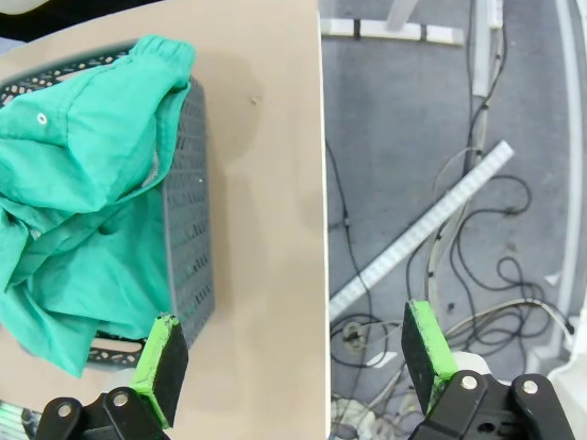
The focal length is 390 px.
> Check whether the distance from the camera to the surface at (164, 112) is below 0.2m.
no
> How far would I have to move to get from the surface at (432, 96) to the surface at (349, 416) in a straight line? I need it in m.
The surface at (432, 96) and the surface at (349, 416) sit about 1.21m from each other.
> From the camera, how far is the surface at (349, 416)? I need it in m.
The z-distance from the camera to the surface at (349, 416) is 1.33m.
> Estimate the real-world distance between the surface at (421, 110) and the surface at (164, 112). I need it in m.
The surface at (421, 110) and the surface at (164, 112) sit about 1.17m from each other.
> Work out how far the surface at (517, 75) is from the camera's viewpoint. I need it in m.
The distance between the lens and the surface at (517, 75) is 1.18m.
> Depth to the surface at (337, 330), please. I need it in m.
From the viewpoint of this photo, the surface at (337, 330) is 1.37m away.
